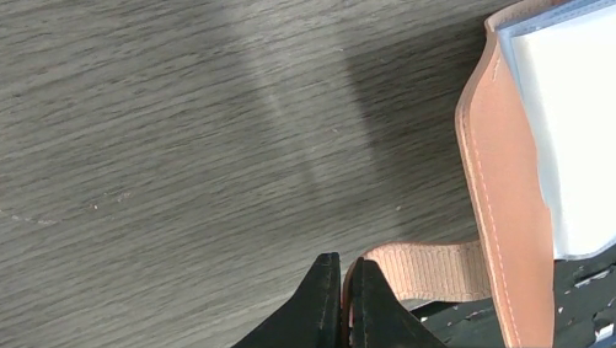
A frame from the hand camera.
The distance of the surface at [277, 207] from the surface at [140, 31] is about 6.6 cm.
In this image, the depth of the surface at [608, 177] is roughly 18.5 cm.
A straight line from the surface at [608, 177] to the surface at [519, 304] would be 8.0 cm long.
